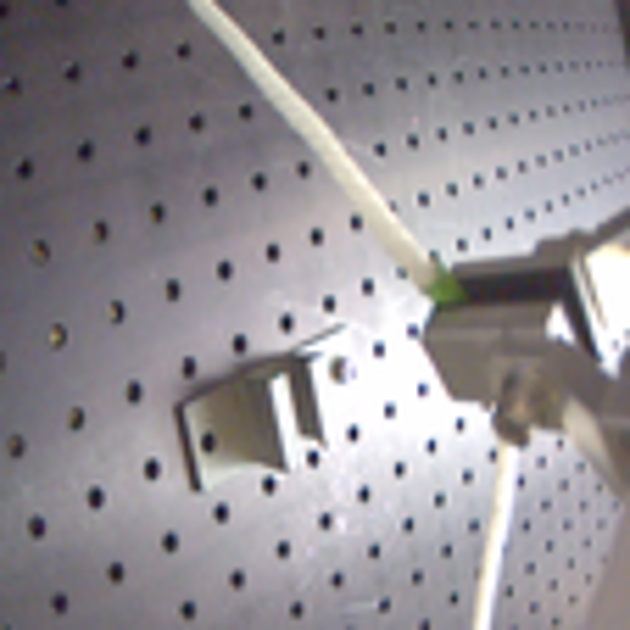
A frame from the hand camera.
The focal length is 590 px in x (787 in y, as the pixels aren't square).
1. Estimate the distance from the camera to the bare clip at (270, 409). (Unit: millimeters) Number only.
228
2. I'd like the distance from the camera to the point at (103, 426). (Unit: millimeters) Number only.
214
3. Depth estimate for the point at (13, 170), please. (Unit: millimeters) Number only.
195
